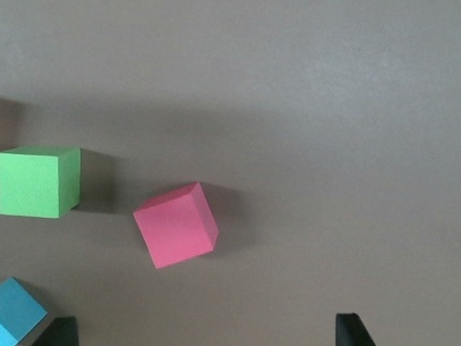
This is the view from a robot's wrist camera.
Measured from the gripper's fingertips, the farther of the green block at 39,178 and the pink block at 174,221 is the green block.
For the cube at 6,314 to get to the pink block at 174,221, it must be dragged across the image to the right.
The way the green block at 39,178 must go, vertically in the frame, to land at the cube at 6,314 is down.
